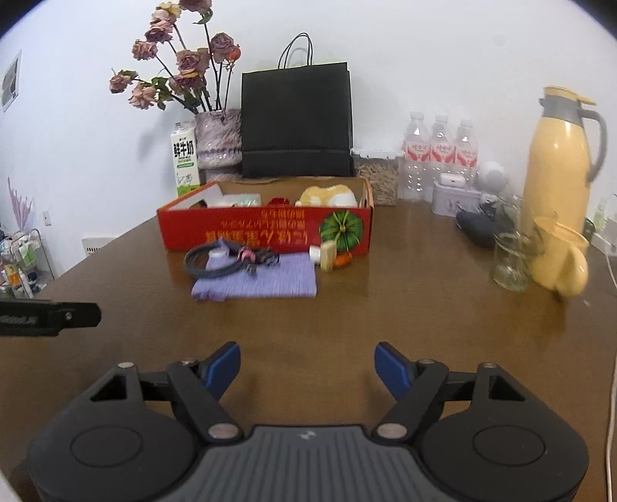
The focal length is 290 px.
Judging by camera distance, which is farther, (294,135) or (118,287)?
(294,135)

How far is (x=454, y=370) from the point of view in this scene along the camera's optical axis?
20.5 centimetres

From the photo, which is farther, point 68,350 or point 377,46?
point 377,46

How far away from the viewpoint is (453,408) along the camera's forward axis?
0.157m

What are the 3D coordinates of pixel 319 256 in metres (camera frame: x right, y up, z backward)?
(0.013, 0.028, -0.363)

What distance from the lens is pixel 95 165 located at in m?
0.848

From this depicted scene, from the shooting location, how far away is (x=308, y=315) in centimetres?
27.7

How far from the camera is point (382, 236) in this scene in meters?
0.447

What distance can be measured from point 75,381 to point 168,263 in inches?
9.24

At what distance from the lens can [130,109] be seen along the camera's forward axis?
0.717m

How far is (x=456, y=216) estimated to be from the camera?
511mm

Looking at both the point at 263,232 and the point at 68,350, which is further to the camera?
the point at 263,232

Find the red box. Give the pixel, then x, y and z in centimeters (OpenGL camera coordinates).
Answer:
(266, 230), at (-5.8, 6.6, -38.6)

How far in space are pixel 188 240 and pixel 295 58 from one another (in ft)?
1.773

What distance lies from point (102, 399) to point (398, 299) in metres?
0.281

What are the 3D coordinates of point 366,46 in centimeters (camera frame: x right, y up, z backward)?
(13.7, 55.9, -51.6)

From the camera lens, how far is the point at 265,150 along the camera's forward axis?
0.605m

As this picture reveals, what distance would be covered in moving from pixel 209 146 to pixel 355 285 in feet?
1.725
